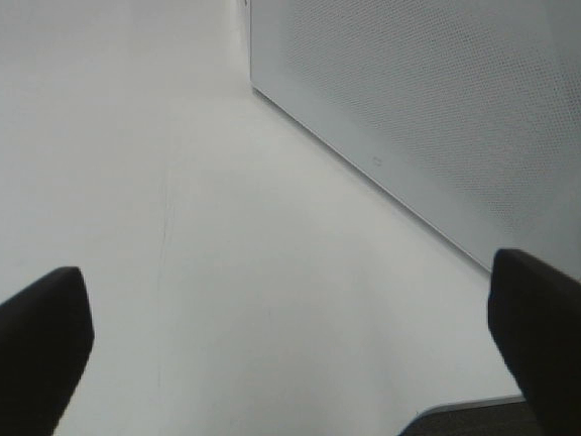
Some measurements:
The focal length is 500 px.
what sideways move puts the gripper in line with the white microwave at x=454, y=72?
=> 10.9 cm right.
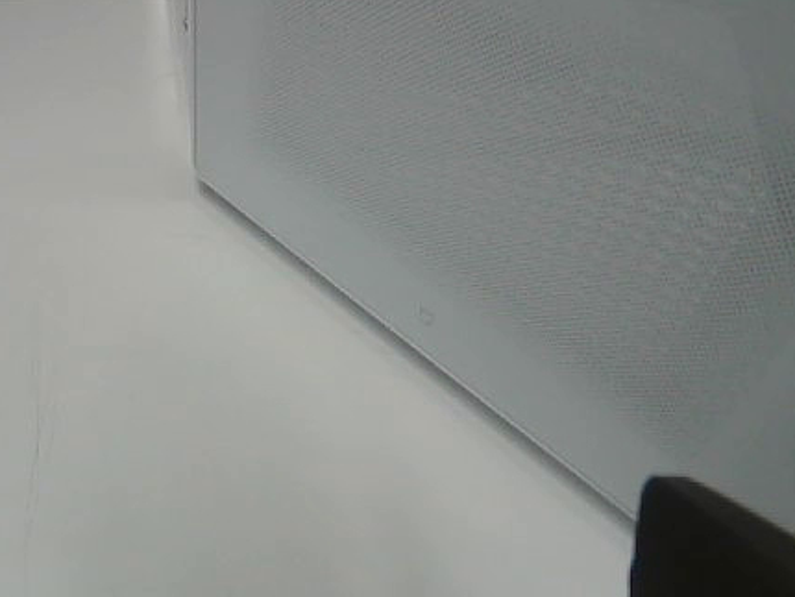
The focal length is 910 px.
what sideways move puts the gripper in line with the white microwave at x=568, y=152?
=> 10.9 cm right.
